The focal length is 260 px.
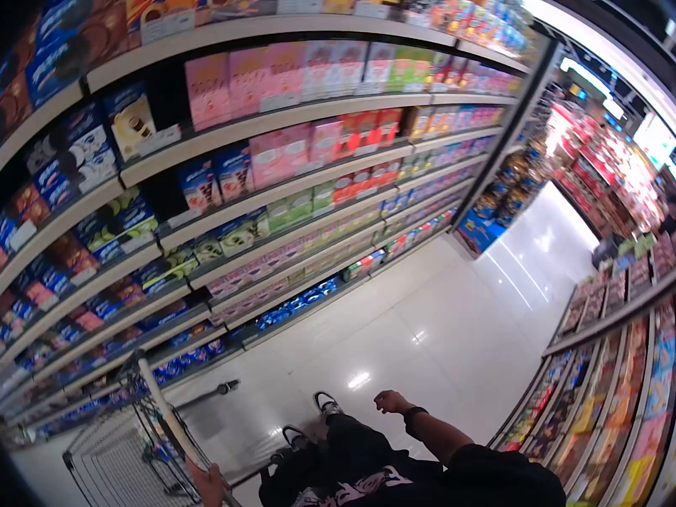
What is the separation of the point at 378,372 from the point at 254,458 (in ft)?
2.85

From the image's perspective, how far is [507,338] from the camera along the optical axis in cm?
150.3

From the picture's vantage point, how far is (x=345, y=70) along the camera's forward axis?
50.0cm

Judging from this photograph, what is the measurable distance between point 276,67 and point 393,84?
0.35 m

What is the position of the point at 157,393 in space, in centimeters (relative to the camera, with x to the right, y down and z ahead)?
(-42.0, 32.0, 42.5)

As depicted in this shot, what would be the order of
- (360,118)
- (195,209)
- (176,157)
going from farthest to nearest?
(360,118)
(195,209)
(176,157)

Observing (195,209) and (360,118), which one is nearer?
(195,209)

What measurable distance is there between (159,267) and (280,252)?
1.479ft

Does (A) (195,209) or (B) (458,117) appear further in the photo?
(B) (458,117)

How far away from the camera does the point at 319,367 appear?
1.35 metres

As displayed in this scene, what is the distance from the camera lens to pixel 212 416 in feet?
3.56

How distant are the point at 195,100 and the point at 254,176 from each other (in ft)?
0.86

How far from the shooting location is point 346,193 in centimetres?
92.4

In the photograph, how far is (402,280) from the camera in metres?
1.57

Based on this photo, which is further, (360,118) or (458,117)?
(458,117)

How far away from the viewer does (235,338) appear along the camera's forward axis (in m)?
1.21

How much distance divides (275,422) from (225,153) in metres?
1.28

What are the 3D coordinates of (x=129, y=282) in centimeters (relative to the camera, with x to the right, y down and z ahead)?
(-61.3, 8.4, 58.0)

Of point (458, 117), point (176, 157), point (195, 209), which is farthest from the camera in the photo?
point (458, 117)

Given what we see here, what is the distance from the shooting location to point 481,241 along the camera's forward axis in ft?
5.65

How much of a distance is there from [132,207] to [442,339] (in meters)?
1.59

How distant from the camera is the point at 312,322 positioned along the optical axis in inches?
56.36

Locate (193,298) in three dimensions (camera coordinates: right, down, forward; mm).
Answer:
(-534, 166, 845)
